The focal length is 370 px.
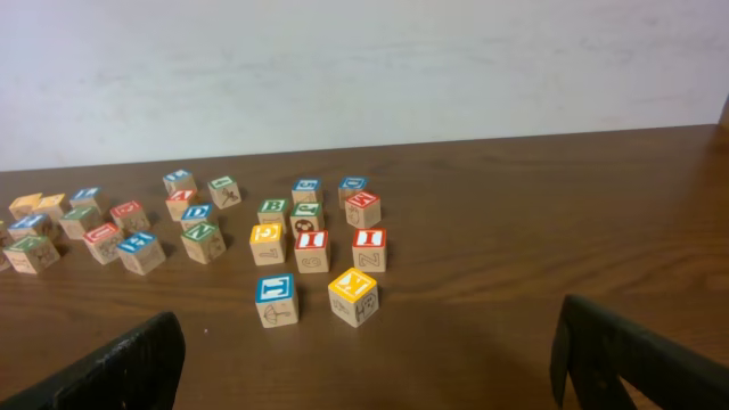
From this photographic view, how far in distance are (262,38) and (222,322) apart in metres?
0.411

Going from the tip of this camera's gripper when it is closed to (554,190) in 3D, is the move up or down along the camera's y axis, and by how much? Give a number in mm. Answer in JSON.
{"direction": "up", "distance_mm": 51}

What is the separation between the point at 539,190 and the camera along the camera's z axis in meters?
0.465

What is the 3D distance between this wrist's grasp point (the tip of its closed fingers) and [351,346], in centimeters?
21.0

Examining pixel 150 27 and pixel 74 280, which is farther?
pixel 150 27

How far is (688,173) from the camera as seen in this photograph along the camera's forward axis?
1.554ft

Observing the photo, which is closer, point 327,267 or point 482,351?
point 482,351

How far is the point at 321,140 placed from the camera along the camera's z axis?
623 mm

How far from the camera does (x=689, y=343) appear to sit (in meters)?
0.270

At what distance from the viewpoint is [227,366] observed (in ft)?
0.929

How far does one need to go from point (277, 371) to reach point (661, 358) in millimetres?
260

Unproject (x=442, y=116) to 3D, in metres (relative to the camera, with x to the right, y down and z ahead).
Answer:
(0.133, -0.141, 0.601)

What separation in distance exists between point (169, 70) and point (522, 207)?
0.544 m

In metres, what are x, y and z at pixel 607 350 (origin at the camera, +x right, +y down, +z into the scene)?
(0.051, 0.030, 0.076)

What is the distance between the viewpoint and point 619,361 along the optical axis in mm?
73

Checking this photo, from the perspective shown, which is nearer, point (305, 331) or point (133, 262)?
point (305, 331)

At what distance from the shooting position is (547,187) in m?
0.472

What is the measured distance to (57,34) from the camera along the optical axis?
53.9cm

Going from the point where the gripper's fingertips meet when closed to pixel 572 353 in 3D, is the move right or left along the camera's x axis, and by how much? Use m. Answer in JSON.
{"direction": "right", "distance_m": 0.051}

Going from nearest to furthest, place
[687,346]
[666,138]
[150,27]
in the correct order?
[687,346] → [150,27] → [666,138]

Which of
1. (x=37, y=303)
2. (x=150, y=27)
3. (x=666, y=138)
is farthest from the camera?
(x=666, y=138)

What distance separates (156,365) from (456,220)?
37.6cm

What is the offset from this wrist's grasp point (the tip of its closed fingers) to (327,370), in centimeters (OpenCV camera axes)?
(-2.5, 9.0, 17.9)

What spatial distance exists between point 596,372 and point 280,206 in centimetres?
36.8

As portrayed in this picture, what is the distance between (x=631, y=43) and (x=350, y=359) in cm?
60.5

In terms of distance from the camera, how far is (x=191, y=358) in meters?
0.292

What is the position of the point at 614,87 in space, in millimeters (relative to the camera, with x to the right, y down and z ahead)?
(399, -183, 576)
